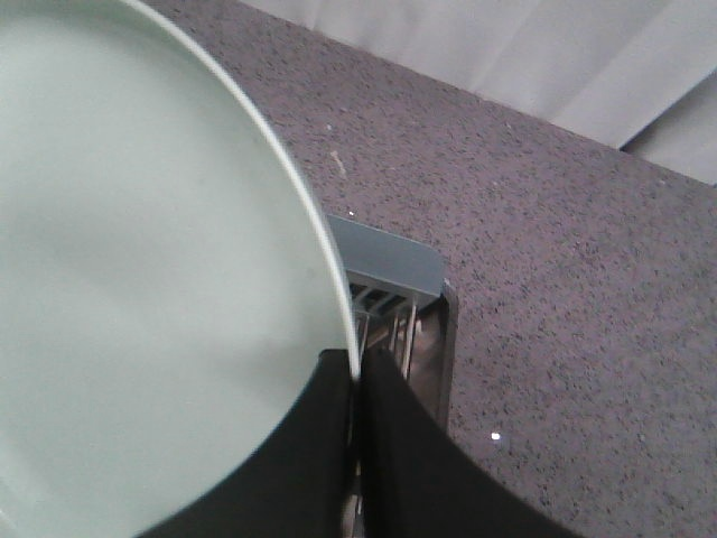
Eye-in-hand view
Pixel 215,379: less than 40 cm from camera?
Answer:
Yes
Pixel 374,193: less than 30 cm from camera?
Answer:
No
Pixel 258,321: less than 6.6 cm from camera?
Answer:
No
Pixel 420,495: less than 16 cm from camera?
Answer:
Yes
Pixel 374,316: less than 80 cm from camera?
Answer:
Yes
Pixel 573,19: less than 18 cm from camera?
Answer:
No
